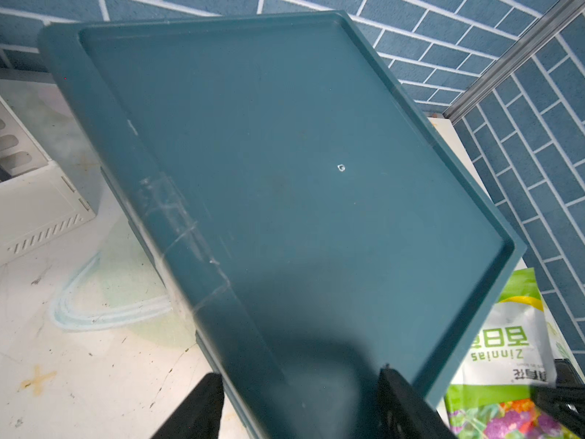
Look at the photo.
### Please compute the straight-line distance between pixel (375, 160) and pixel (299, 333). (Unit: m)
0.104

### Could you estimate how far pixel (294, 135) is from the camera? (Unit: m)
0.132

### Who is nearer to the camera, pixel (286, 69) or pixel (349, 401)?
pixel (349, 401)

